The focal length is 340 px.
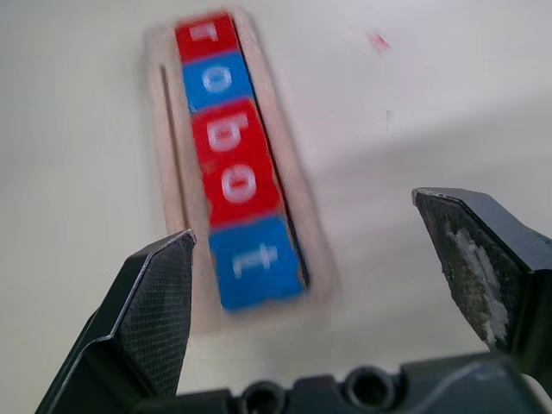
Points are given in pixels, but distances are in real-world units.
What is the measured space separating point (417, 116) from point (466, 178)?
37 millimetres

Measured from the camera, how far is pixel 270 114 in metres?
0.156

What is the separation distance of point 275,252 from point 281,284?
12mm

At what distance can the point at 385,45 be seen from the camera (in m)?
0.174

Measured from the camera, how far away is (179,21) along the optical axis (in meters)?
0.188

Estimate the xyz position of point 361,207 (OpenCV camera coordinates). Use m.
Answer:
(0.037, 0.000, 0.139)

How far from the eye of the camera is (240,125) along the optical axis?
0.488 ft

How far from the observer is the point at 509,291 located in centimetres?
6.3

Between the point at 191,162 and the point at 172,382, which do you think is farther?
the point at 191,162

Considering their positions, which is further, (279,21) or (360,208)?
(279,21)

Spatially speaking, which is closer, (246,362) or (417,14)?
(246,362)

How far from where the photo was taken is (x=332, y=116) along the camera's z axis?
0.521 feet

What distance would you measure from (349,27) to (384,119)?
6.1 cm

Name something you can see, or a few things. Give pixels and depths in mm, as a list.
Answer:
- letter blocks (231,160): 142 mm

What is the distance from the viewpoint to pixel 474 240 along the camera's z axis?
0.072m

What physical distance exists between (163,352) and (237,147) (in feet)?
0.297

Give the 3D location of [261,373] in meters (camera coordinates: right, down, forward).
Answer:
(-0.004, 0.058, 0.117)

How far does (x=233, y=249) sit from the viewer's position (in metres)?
0.127
